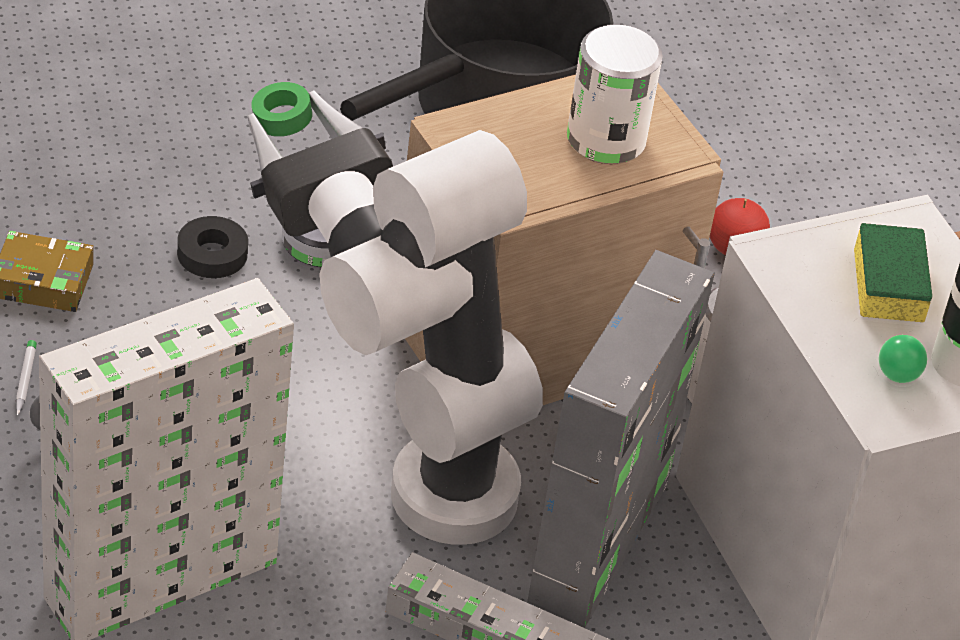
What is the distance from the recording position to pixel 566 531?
234.1cm

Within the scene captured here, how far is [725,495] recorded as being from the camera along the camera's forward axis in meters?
2.46

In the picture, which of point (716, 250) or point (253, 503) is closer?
point (253, 503)

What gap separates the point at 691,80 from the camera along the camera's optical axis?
2.98 meters

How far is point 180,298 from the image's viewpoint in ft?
8.73

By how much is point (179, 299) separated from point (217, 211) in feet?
0.44

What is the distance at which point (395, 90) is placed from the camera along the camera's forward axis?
8.906ft

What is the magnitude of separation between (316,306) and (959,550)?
0.70 metres

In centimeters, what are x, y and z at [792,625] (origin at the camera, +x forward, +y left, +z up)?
(238.3, -27.5, -26.9)

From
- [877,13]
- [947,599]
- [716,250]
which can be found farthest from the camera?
[877,13]

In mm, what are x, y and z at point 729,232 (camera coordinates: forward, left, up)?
(2745, -253, 89)

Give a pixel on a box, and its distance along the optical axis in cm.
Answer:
[44,270], 263.0 cm

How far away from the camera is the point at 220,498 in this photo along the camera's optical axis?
2323 mm

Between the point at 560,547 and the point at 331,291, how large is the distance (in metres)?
0.30

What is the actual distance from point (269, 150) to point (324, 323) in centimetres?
27.1

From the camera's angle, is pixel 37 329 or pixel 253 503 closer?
pixel 253 503

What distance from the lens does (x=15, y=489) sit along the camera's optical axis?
246.7 centimetres

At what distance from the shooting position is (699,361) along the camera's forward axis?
8.481ft
